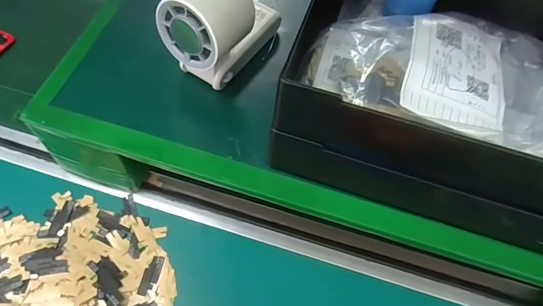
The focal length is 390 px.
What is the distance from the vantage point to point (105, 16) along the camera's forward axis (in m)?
0.40

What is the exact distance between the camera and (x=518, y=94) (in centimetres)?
28.8

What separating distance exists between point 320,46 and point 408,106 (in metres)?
0.08

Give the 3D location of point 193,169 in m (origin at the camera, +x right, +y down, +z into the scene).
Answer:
(-0.071, 0.015, 0.345)

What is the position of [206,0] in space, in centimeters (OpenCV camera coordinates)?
(-4.9, -11.3, 29.0)

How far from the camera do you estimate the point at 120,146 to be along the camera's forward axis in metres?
0.32

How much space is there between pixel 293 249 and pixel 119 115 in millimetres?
221

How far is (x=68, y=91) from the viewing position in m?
0.35

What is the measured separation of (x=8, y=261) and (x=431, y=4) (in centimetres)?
44.4

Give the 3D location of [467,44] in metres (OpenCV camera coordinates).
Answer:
(0.139, -0.077, 0.292)

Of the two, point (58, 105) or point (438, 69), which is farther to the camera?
point (58, 105)

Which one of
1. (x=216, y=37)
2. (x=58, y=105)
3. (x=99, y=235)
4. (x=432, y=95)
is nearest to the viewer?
(x=432, y=95)

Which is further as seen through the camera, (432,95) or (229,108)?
(229,108)

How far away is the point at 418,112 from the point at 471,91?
43 mm

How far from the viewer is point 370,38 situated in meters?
0.28

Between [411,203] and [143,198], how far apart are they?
0.949 ft

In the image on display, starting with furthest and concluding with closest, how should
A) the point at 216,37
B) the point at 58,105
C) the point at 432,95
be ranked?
the point at 58,105, the point at 216,37, the point at 432,95

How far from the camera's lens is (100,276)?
0.36 metres

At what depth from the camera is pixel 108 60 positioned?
0.38 meters

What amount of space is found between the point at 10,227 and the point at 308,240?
12.16 inches

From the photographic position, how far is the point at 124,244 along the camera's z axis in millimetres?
385

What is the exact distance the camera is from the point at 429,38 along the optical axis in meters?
0.28

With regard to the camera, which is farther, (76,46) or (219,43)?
(76,46)
